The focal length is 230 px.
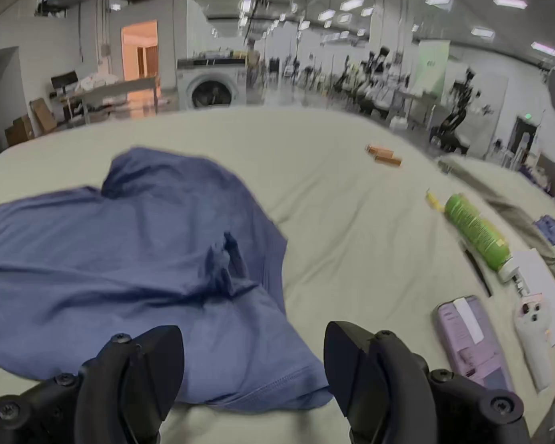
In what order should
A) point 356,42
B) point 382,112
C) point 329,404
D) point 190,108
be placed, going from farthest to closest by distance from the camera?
1. point 356,42
2. point 382,112
3. point 190,108
4. point 329,404

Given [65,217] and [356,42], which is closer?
[65,217]

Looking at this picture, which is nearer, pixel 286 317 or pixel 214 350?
pixel 214 350

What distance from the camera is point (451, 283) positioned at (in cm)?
22.7

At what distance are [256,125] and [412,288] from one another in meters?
0.593

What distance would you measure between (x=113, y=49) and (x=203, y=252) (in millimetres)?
7600

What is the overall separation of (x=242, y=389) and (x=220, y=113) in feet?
2.739

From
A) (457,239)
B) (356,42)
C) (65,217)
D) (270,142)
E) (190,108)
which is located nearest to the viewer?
(65,217)

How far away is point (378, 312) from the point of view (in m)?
0.196

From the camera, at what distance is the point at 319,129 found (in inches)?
26.17

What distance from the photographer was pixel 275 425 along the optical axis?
0.117m

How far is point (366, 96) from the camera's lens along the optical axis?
3961mm

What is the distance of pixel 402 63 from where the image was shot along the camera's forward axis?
4.933 m

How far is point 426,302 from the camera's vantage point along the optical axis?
0.205 m

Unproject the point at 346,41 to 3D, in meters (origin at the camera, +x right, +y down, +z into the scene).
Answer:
(2.384, -5.847, 5.677)

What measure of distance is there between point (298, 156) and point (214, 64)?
1.634 m

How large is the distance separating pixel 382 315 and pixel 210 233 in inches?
8.00

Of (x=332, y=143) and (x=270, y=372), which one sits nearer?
(x=270, y=372)

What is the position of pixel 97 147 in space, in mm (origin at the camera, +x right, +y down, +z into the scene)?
(-508, -217, 489)

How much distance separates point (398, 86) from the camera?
3929 millimetres

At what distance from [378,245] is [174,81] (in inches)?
276.78

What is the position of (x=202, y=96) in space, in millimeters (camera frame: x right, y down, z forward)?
(-644, -1119, 1746)

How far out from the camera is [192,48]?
16.628 ft
